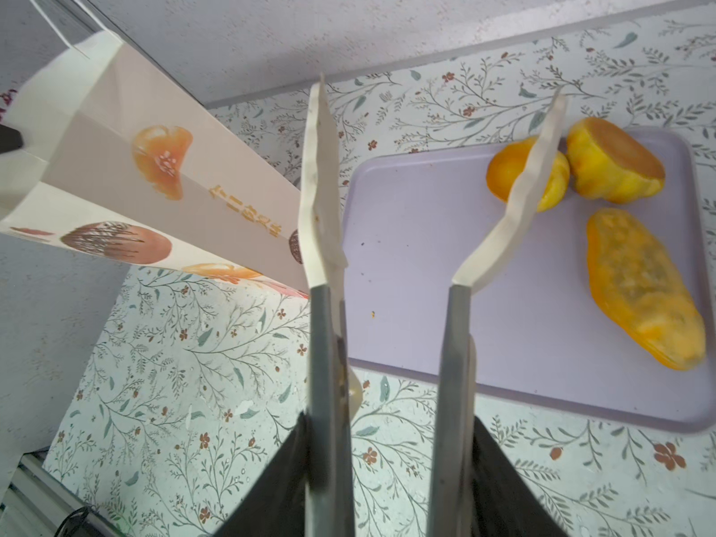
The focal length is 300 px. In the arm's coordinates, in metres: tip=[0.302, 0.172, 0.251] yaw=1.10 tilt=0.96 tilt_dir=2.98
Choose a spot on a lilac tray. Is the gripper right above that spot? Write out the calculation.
Lilac tray: at (559, 359)
Going straight down, the gripper lands at: (387, 433)
Error right in the picture ≈ 0.074 m
Error up in the picture ≈ 0.044 m
Picture right, in the arm's axes = (cos(yaw), sin(yaw)) = (cos(1.10), sin(1.10)) = (0.454, 0.891)
Picture up, in the arm's axes = (-sin(yaw), cos(yaw)) = (-0.891, 0.454)
Move = error right · picture right + error up · picture up = 0.074 · (0.454, 0.891) + 0.044 · (-0.891, 0.454) = (-0.006, 0.086) m
Target = tip + move = (0.302, 0.172) + (-0.006, 0.086) = (0.296, 0.258) m
Length of the move = √((-0.006)² + 0.086²) = 0.086 m
Lined up (within 0.02 m)? 0.086 ≥ 0.02, so no
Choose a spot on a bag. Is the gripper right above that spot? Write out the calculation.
Bag: at (132, 181)
Going straight down, the gripper lands at: (387, 433)
Error right in the picture ≈ -0.205 m
Error up in the picture ≈ 0.152 m
Picture right, in the arm's axes = (cos(yaw), sin(yaw)) = (cos(1.10), sin(1.10)) = (0.454, 0.891)
Picture up, in the arm's axes = (-sin(yaw), cos(yaw)) = (-0.891, 0.454)
Move = error right · picture right + error up · picture up = -0.205 · (0.454, 0.891) + 0.152 · (-0.891, 0.454) = (-0.229, -0.114) m
Target = tip + move = (0.302, 0.172) + (-0.229, -0.114) = (0.073, 0.058) m
Length of the move = √((-0.229)² + (-0.114)²) = 0.256 m
Lined up (within 0.02 m)? 0.256 ≥ 0.02, so no
